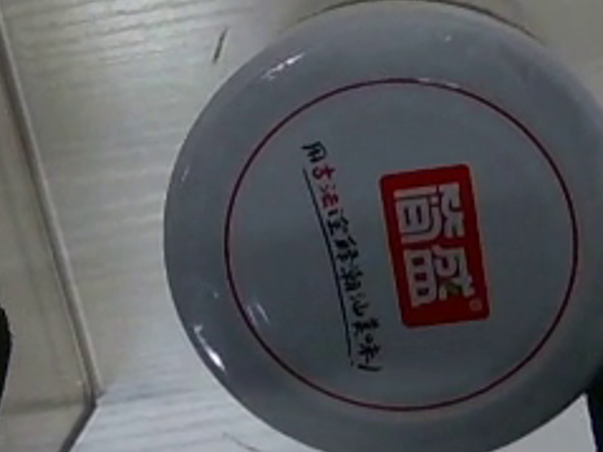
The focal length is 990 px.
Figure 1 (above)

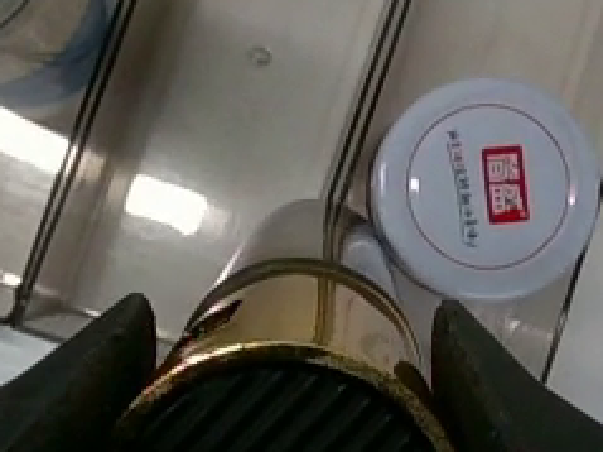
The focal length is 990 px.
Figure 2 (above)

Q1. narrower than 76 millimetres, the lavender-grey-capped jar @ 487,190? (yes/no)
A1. Yes

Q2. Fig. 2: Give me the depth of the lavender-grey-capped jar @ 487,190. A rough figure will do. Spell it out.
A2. Two hundred sixty millimetres

